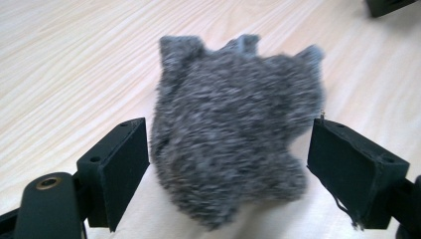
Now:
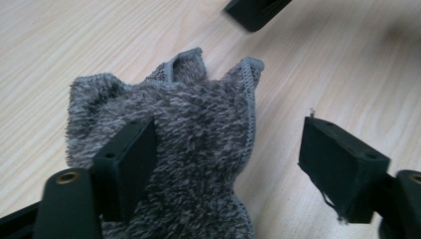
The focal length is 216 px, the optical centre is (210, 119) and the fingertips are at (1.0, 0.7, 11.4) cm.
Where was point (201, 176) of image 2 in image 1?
[269, 133]
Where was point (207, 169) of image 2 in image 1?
[277, 127]
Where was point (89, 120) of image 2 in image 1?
[181, 73]
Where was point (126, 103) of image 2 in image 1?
[216, 62]
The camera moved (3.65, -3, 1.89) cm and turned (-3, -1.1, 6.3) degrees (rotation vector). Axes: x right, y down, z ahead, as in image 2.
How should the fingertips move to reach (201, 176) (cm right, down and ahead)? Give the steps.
In image 1: (269, 133)
Lens distortion: small
With the camera's turn undone = (269, 133) rotated by (3, 1.1, -6.3) degrees = (274, 115)
Parallax in x = 274 - 201 = 73 px
Pixels from centre = 274 - 210 = 64 px
Depth = (focal length × move right - pixels from centre × move ahead) / parallax = (216 × 3.65 - 64 × 1.89) / 73 = (788.4 - 120.96) / 73 = 667.44 / 73 = 9.1 cm
Right of the camera = (x - centre x) × depth / focal length = (201 - 210) × 9.1 / 216 = -0.4 cm
Down from the camera = (y - centre y) × depth / focal length = (176 - 119) × 9.1 / 216 = 2.4 cm
From the fingertips = (right, down, depth) - fingertips = (-0.4, 2.4, 9.1) - (1.0, 0.7, 11.4) = (-1.4, 1.7, -2.3) cm
Is that point where the fingertips would close? maybe
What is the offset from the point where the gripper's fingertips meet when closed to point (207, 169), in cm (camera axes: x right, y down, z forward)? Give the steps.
In image 1: (277, 127)
Lens distortion: small
With the camera's turn undone = (277, 127) rotated by (3, 1.1, -6.3) degrees = (281, 108)
Parallax in x = 281 - 207 = 74 px
Pixels from centre = 281 - 210 = 71 px
Depth = (focal length × move right - pixels from centre × move ahead) / parallax = (216 × 3.65 - 71 × 1.89) / 74 = (788.4 - 134.19) / 74 = 654.21 / 74 = 8.8 cm
Right of the camera = (x - centre x) × depth / focal length = (207 - 210) × 8.8 / 216 = -0.1 cm
Down from the camera = (y - centre y) × depth / focal length = (169 - 119) × 8.8 / 216 = 2.0 cm
From the fingertips = (right, down, depth) - fingertips = (-0.1, 2.0, 8.8) - (1.0, 0.7, 11.4) = (-1.1, 1.3, -2.6) cm
Is that point where the fingertips would close? maybe
